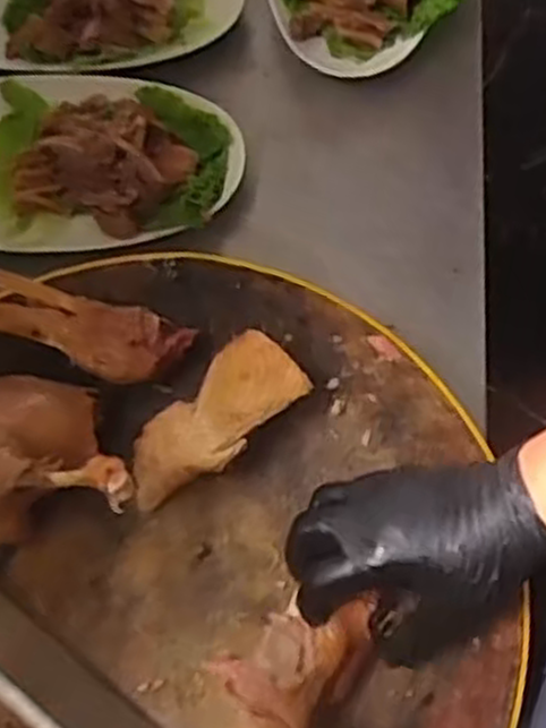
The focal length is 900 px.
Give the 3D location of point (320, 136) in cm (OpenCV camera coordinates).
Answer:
(3.9, -18.9, 75.8)

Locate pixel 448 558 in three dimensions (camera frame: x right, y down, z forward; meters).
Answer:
(0.094, 0.104, 0.478)

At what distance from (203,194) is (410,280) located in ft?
0.593

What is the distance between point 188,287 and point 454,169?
0.895 feet

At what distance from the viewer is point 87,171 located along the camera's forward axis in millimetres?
731

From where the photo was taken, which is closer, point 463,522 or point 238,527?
point 463,522

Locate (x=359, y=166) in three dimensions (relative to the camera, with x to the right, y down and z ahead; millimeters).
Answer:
(73, -165, 760)

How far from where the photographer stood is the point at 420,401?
0.609m

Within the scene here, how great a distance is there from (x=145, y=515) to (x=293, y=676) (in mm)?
147

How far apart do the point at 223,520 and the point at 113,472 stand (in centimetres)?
10.9

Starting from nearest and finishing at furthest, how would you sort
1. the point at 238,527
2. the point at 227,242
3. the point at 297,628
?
the point at 297,628 < the point at 238,527 < the point at 227,242

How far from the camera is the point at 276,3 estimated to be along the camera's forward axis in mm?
805

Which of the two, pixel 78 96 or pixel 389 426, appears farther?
pixel 78 96

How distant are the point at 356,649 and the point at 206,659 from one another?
9.5 cm

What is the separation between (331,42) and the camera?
0.794 meters

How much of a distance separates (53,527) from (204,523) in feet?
0.328

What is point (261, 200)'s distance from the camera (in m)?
0.747

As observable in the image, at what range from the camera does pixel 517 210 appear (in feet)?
5.484

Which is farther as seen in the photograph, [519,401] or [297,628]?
[519,401]

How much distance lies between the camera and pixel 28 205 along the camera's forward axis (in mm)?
739

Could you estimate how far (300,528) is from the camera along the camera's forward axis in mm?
527

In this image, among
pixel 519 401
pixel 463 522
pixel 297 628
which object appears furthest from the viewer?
pixel 519 401

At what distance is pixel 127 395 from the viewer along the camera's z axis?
0.615 meters
